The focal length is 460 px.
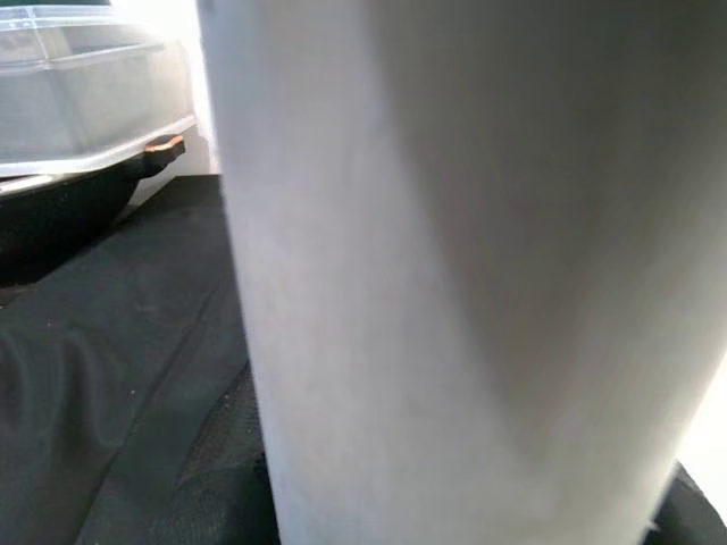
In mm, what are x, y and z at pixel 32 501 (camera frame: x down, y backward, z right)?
(117, -226, -165)

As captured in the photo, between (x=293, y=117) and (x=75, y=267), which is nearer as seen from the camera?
(x=293, y=117)

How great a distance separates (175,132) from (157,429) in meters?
0.483

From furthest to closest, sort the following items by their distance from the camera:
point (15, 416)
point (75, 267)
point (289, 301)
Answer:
point (75, 267) > point (15, 416) > point (289, 301)

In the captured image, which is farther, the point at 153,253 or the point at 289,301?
the point at 153,253

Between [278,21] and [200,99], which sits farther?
[200,99]

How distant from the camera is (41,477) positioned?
23.7 centimetres

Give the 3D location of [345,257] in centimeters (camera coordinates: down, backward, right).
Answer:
(-0.1, -6.2, -0.2)

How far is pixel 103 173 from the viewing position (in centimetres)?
49.5

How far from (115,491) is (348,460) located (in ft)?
0.719

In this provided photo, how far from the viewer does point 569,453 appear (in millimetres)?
58

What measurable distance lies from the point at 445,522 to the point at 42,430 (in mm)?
289

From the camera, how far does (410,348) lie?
6.0 cm

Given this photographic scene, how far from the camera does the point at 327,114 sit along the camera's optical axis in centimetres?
6.2

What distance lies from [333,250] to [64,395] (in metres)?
0.302

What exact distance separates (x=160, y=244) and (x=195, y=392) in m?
0.226

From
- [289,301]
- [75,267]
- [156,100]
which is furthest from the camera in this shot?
[156,100]

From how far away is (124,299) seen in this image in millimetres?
376

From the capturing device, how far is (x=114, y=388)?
0.287 meters

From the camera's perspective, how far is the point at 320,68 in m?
0.066

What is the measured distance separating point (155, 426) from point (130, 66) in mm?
462

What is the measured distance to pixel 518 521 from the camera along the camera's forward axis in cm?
6.0

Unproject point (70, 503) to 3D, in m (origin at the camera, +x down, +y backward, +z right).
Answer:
(0.117, -0.223, -0.144)
